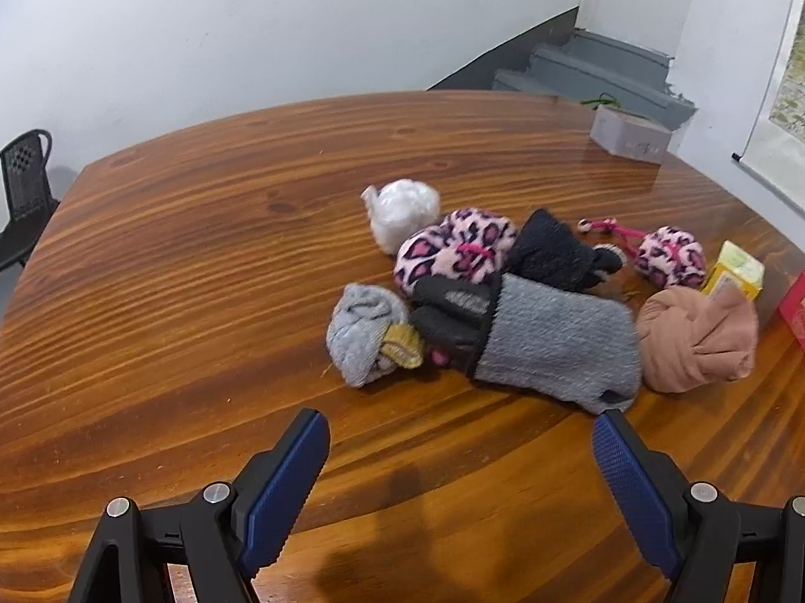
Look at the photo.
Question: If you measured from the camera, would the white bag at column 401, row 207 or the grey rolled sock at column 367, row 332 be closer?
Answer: The grey rolled sock, by the look of it.

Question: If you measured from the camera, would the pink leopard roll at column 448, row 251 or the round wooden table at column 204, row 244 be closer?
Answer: The pink leopard roll, by the look of it.

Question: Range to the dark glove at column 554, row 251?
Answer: Roughly 0.223 metres.

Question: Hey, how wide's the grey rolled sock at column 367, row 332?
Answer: It's about 0.043 metres across.

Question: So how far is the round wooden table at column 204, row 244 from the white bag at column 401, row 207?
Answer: My estimate is 0.163 metres.

